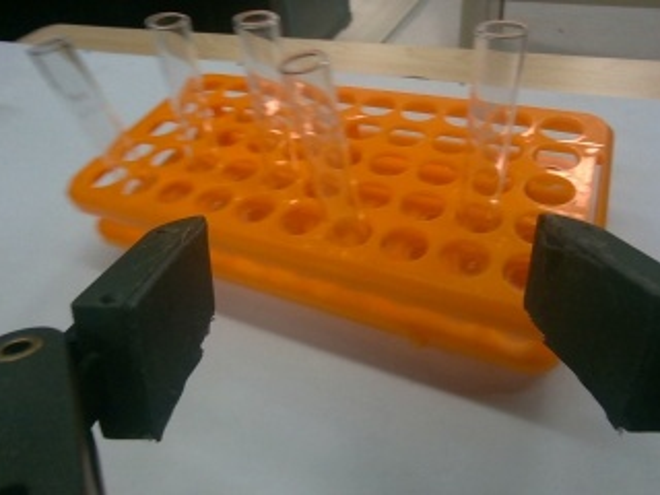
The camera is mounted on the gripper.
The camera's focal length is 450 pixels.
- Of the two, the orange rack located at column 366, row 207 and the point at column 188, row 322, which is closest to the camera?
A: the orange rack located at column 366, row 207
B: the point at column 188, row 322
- B
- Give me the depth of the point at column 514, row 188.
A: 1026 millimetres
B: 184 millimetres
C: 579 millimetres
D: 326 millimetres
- B
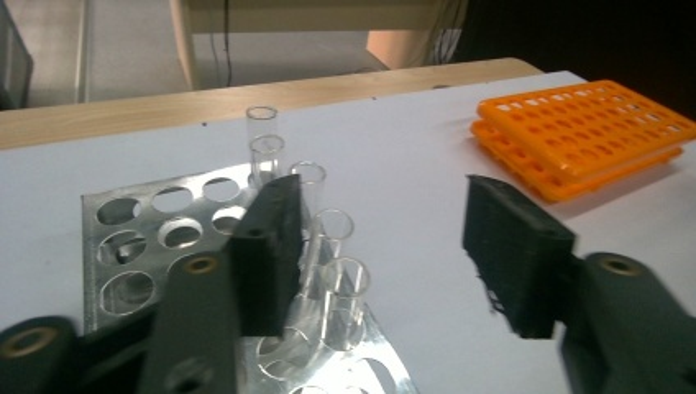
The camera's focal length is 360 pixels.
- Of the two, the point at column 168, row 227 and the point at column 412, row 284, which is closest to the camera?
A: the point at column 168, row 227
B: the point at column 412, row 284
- A
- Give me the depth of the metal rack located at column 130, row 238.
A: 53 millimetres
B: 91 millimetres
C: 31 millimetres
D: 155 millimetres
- D
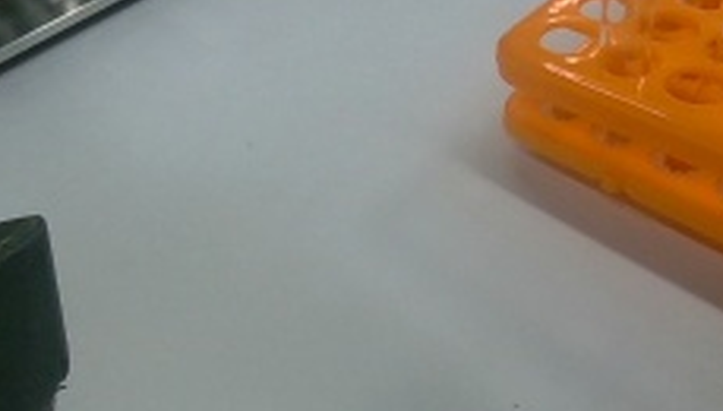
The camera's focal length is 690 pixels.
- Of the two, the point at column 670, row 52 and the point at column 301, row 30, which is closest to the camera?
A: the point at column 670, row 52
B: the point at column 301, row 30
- A
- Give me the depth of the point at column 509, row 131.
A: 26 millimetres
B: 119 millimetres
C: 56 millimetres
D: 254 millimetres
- D
